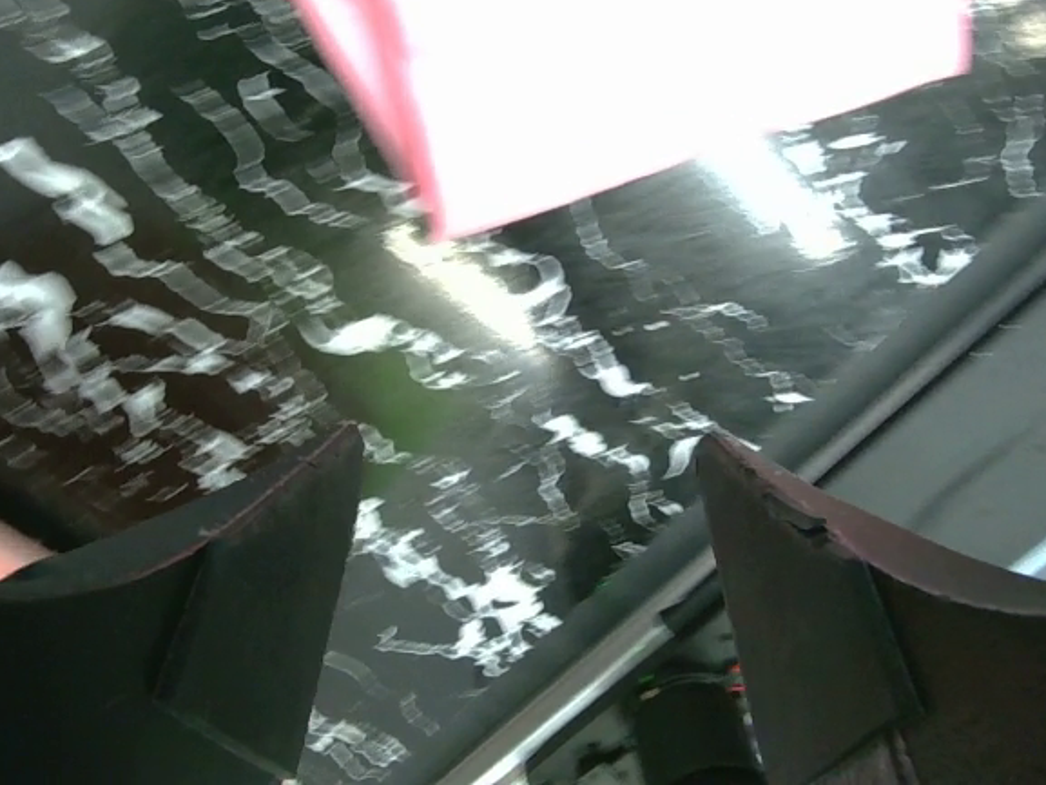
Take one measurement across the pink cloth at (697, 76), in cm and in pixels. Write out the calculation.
Real size: about 23.4 cm
Edges: (338, 76), (950, 76)
Size in the image = 950 - 338 = 612 px
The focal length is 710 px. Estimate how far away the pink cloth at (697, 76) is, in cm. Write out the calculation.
Distance from the camera = focal length * real size / size in the image = 710 * 23.4 / 612 = 27.1 cm
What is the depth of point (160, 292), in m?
0.295
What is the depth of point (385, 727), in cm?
39.3
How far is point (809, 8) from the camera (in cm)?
25.2
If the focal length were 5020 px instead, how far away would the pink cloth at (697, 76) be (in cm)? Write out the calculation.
Distance from the camera = focal length * real size / size in the image = 5020 * 23.4 / 612 = 191.9 cm
